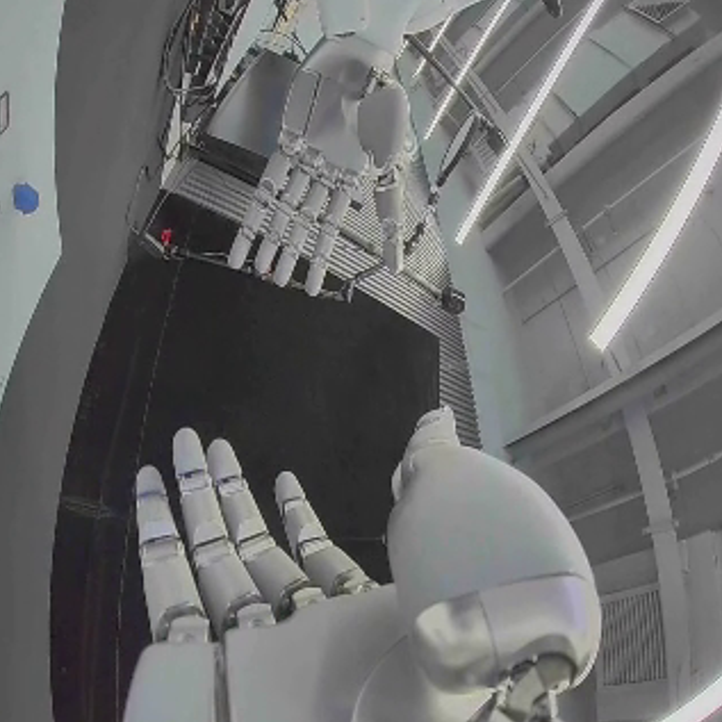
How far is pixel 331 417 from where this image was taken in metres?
1.121

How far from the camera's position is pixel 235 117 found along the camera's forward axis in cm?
57.4

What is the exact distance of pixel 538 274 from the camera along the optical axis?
282.0 cm

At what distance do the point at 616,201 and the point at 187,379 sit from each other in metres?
3.484

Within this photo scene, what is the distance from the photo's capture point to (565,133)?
2.709m

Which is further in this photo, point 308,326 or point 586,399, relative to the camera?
point 586,399

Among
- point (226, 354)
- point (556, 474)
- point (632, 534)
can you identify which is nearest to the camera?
point (226, 354)

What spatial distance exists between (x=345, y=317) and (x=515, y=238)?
105.53 inches

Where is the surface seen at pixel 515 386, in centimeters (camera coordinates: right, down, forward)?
(133.4, 15.1, 243.7)

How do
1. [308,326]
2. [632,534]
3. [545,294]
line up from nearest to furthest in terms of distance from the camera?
[308,326]
[632,534]
[545,294]

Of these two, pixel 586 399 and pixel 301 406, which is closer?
pixel 301 406

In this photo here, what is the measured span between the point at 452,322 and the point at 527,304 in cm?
146.9

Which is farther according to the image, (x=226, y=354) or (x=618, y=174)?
(x=618, y=174)

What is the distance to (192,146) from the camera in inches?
29.76

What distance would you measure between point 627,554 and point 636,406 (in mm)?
1012

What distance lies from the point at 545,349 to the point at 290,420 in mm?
2555

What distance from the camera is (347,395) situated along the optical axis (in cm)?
119.7

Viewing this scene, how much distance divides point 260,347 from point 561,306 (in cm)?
277.8

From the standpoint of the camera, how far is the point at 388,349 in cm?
142.5

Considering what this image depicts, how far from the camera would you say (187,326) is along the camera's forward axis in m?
0.872

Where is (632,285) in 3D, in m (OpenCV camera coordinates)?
(1.316, -0.345, 1.140)

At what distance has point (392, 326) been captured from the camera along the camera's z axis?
1488 millimetres

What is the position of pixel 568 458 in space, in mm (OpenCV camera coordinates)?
(1670, 597, 2063)
